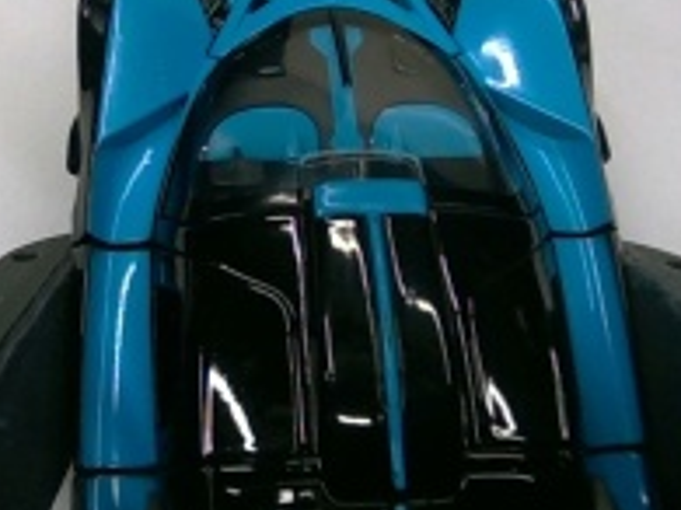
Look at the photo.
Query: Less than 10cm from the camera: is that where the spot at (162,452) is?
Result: Yes
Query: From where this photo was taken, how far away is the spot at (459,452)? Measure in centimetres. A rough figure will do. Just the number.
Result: 8
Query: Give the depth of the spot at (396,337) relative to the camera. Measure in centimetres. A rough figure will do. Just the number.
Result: 8
